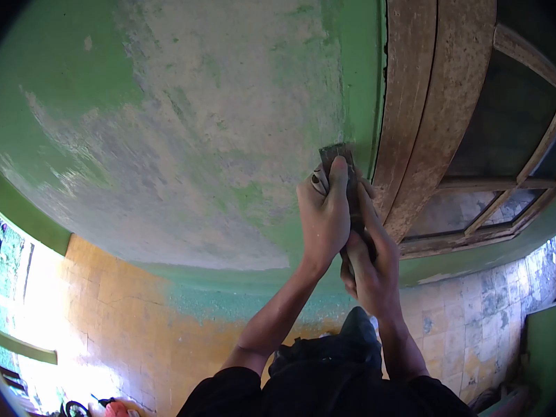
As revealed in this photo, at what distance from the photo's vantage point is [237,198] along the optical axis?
358mm

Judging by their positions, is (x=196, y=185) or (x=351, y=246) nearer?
(x=351, y=246)

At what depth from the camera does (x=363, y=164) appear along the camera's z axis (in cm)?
26.6

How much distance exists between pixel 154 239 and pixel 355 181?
0.624 meters

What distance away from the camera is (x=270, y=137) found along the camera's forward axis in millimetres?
239

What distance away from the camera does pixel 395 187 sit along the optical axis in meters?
0.301

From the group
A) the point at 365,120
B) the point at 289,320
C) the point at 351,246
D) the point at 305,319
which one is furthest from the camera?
the point at 305,319

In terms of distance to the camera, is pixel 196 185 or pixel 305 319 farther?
pixel 305 319

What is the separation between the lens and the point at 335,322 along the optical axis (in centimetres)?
128.6

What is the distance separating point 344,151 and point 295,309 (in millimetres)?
229

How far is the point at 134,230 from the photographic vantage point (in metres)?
0.551

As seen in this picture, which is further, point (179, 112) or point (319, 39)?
point (179, 112)

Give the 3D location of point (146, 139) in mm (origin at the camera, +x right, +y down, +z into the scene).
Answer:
(-179, -93, 239)

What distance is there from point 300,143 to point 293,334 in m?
1.392

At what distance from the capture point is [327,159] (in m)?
0.243

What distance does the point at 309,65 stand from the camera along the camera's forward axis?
159 millimetres

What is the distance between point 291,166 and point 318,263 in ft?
0.429

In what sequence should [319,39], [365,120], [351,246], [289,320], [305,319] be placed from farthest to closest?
[305,319] > [289,320] > [351,246] > [365,120] > [319,39]

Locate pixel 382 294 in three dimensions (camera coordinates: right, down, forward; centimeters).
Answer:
(11.5, 9.5, 20.2)

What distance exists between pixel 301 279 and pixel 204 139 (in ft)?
0.686

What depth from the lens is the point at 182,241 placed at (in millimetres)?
579

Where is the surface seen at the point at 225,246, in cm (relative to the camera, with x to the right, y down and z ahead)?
(-14.4, 10.4, 57.5)

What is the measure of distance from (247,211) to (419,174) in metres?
0.303
